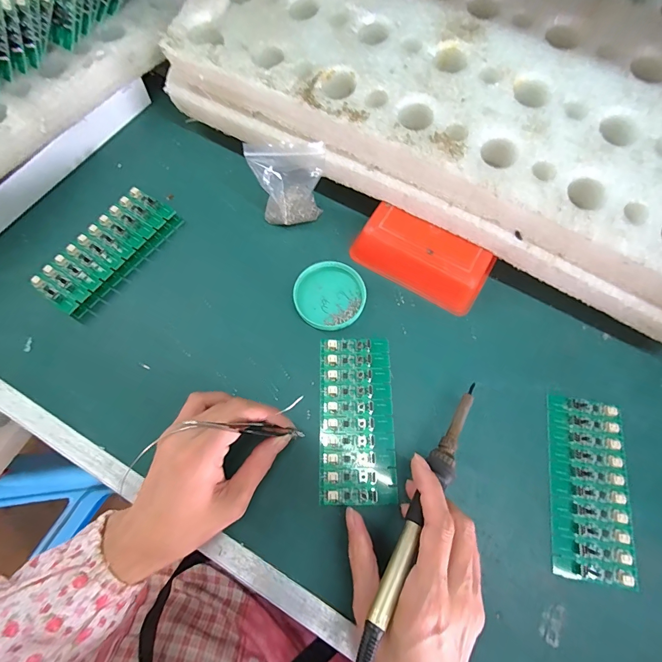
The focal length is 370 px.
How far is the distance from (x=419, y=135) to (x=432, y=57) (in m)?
0.07

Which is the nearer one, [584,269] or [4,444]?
[584,269]

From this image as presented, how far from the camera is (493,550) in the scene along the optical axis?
0.29m

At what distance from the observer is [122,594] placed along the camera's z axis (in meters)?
0.24

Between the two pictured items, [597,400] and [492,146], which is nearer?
[492,146]

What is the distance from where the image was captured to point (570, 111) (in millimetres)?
285

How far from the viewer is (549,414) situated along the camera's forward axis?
321 millimetres

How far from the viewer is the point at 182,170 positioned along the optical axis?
410 millimetres

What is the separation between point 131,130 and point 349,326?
346 mm

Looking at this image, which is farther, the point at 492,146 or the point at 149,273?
the point at 149,273

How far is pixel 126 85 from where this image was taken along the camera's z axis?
15.63 inches

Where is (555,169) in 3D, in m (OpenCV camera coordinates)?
(0.168, -0.121, 0.276)

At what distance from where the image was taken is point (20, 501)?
622 millimetres

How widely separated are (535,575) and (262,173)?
0.40 m

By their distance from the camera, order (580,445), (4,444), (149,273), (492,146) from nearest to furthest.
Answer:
(492,146)
(580,445)
(149,273)
(4,444)

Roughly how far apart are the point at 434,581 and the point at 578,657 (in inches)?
5.83

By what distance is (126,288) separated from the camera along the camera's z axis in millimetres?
367

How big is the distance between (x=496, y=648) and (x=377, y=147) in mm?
392

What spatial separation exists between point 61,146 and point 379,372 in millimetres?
394

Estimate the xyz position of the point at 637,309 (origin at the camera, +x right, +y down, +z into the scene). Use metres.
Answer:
(0.246, -0.018, 0.295)

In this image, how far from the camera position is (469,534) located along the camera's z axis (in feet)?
0.80

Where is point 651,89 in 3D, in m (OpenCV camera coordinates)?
(0.248, -0.187, 0.284)

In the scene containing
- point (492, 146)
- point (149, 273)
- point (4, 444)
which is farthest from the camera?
point (4, 444)
